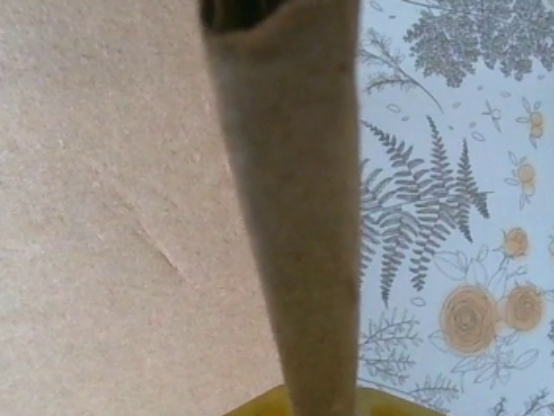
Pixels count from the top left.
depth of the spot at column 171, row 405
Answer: Maybe 9 in.
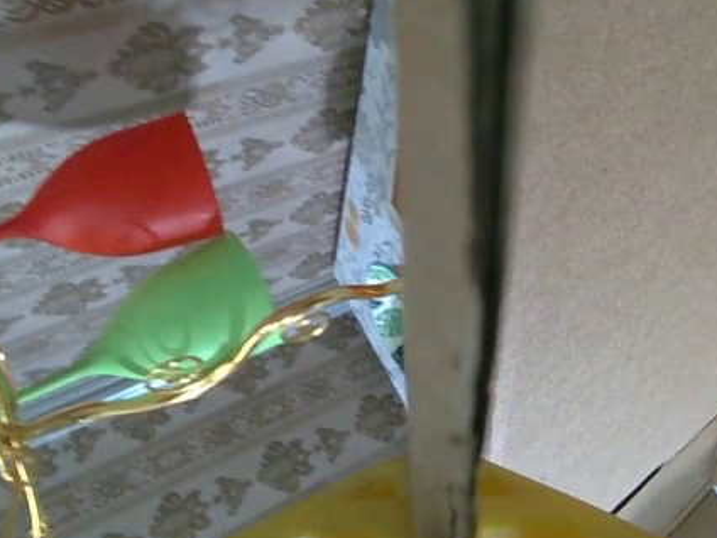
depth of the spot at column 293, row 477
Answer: Maybe 34 in.
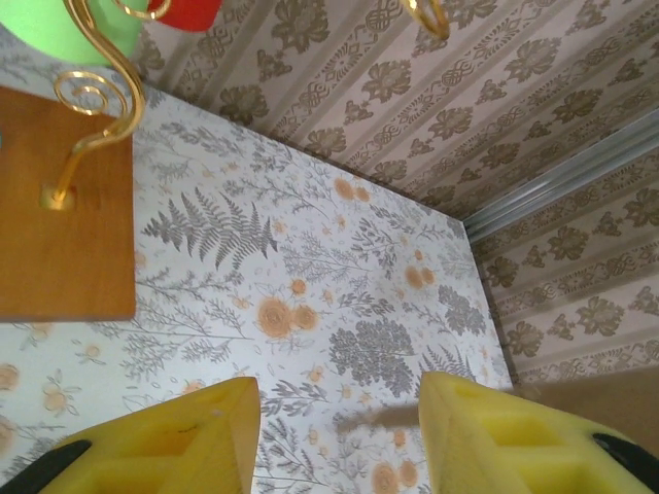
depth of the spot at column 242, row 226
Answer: Maybe 19 in.
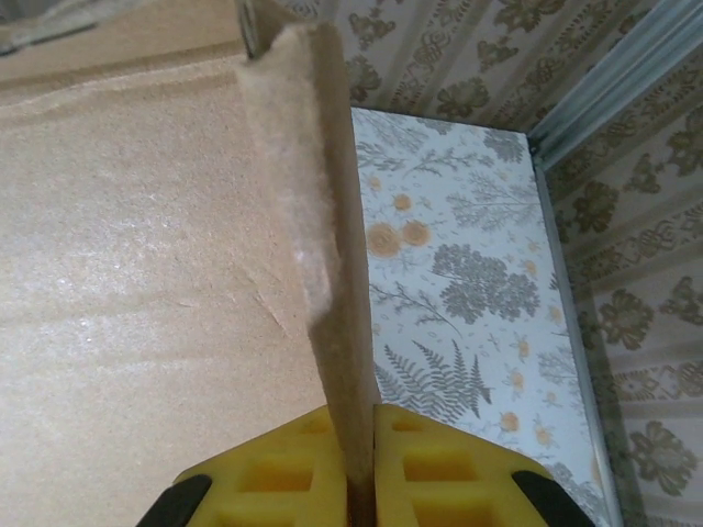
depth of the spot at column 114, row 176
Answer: Maybe 5 in.
